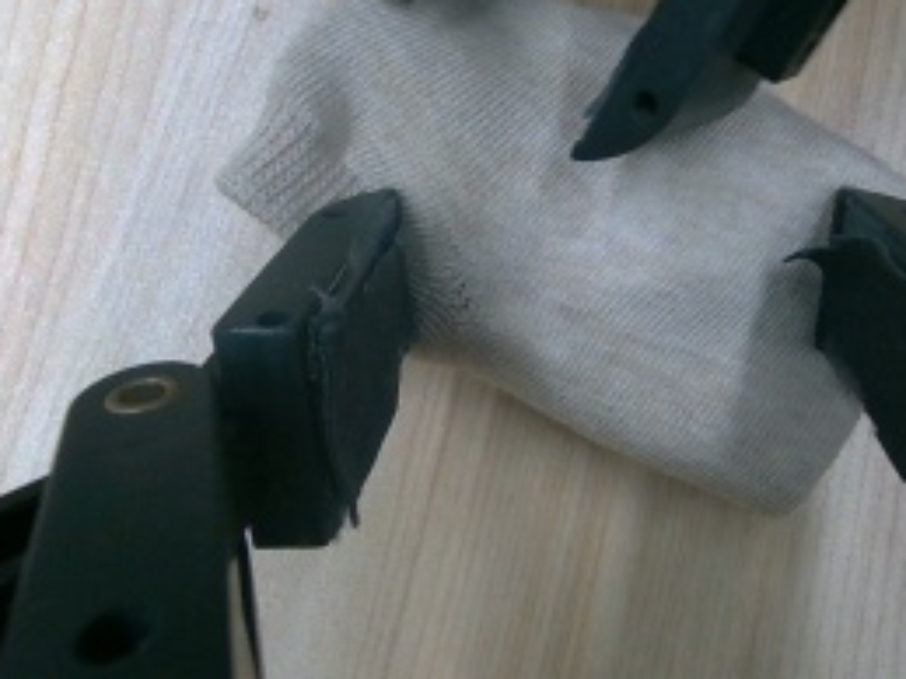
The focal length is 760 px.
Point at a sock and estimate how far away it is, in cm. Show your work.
Location: (592, 274)
Endpoints: (282, 59), (814, 334)
Size in the image = √((814 − 282)² + (334 − 59)²) = 599 px
True size ≈ 7.1 cm
Distance = focal length × true size ÷ size in the image = 760 × 7.1 ÷ 599 = 9.0 cm
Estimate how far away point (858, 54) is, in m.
0.131
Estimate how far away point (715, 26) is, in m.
0.079
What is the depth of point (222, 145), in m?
0.128
